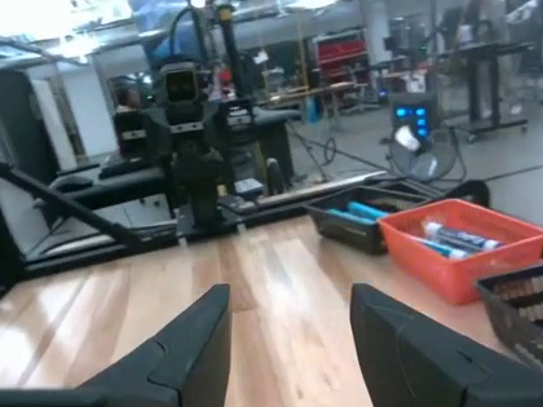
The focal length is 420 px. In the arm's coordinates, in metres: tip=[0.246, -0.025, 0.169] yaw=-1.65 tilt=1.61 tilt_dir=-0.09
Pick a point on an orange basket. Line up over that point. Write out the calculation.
Orange basket: pixel (451, 275)
Where the gripper would land: below the picture
Gap right in the picture ≈ 0.163 m
Gap up in the picture ≈ 0.270 m
Picture right, in the arm's axes = (cos(yaw), sin(yaw)) = (cos(-1.65), sin(-1.65)) = (-0.079, -0.997)
Picture up, in the arm's axes = (-sin(yaw), cos(yaw)) = (0.997, -0.079)
Move = gap right · picture right + gap up · picture up = 0.163 · (-0.079, -0.997) + 0.270 · (0.997, -0.079) = (0.256, -0.184) m
Goal = tip + move = (0.246, -0.025) + (0.256, -0.184) = (0.502, -0.209) m
Length of the move = √(0.256² + (-0.184)²) = 0.315 m
Lined up before the move (within 0.02 m)? 0.315 ≥ 0.02, so no
